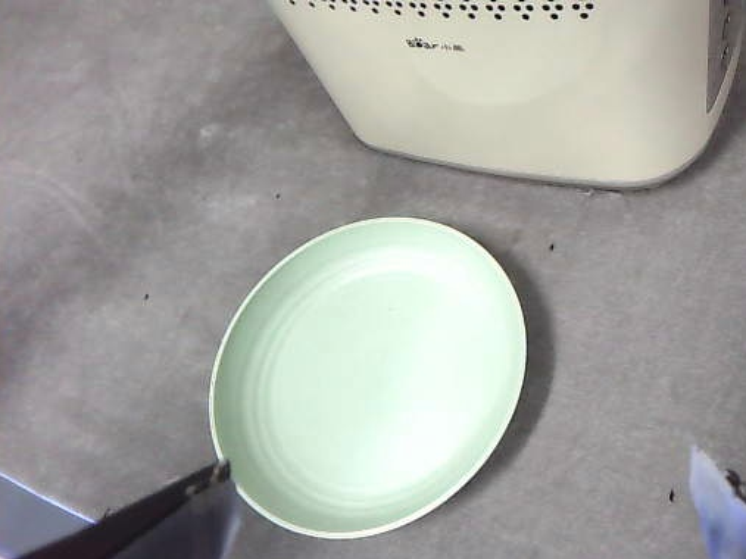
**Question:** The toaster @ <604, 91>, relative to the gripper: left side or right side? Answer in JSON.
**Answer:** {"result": "right"}

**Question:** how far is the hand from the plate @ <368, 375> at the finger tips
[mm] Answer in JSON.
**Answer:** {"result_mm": 276}

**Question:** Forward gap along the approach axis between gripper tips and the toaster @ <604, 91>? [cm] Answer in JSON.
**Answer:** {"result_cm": 23.2}

